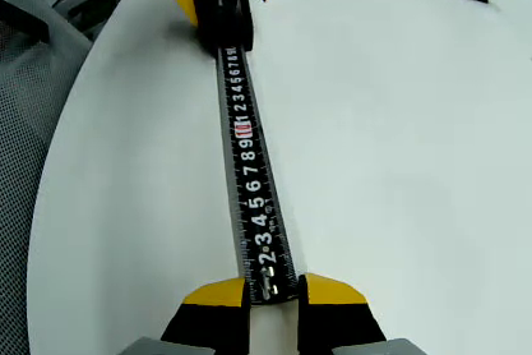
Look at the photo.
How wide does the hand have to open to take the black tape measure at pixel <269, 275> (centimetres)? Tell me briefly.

The black tape measure at pixel <269, 275> is approximately 2.4 centimetres in width.

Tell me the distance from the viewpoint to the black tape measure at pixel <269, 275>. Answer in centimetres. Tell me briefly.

The black tape measure at pixel <269, 275> is at a depth of 11.3 centimetres.

